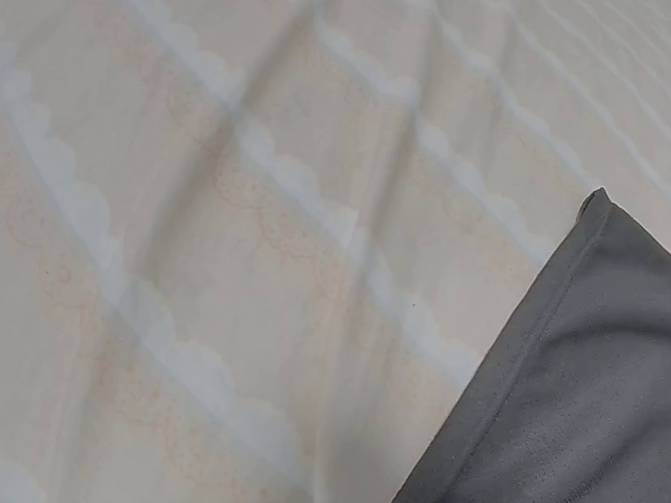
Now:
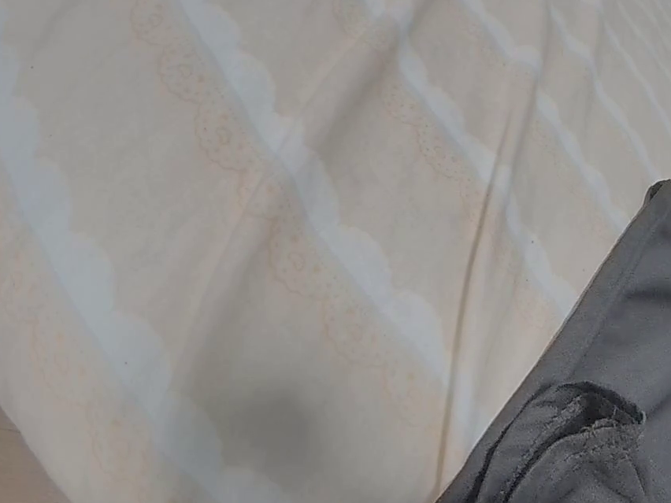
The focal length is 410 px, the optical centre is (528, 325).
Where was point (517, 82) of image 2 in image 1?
[389, 121]
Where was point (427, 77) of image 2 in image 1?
[272, 147]
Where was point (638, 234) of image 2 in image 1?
[562, 263]
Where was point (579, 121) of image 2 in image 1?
[478, 145]
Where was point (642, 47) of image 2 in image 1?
[572, 41]
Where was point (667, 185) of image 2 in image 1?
[599, 196]
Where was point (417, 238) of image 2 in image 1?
[260, 337]
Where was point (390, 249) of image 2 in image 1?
[229, 357]
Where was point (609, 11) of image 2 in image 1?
[527, 10]
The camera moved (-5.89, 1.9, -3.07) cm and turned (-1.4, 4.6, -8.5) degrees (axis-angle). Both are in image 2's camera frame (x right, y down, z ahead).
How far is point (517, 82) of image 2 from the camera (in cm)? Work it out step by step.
Same point in image 1: (389, 121)
Lens distortion: too large to triangulate
Depth by eye: about 20.1 cm
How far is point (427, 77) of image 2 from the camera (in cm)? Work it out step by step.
Same point in image 1: (272, 147)
Lens distortion: too large to triangulate
Depth by eye: about 16.4 cm
